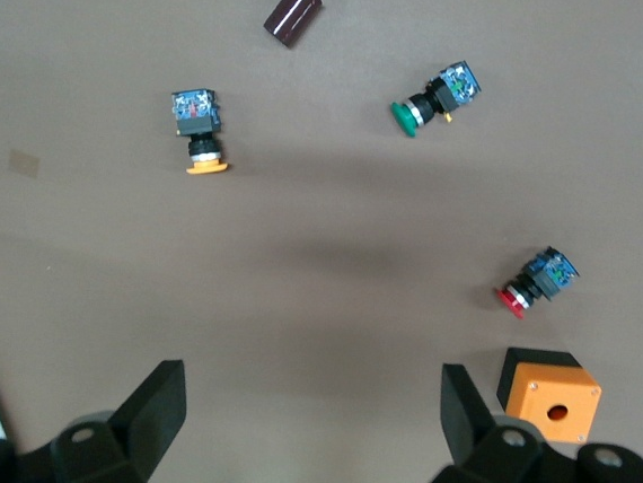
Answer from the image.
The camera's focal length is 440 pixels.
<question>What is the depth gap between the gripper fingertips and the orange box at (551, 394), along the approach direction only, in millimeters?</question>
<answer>264 millimeters.</answer>
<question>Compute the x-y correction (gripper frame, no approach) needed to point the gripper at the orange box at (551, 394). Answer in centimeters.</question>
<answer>Right 22.5 centimeters and down 15.8 centimeters.</answer>
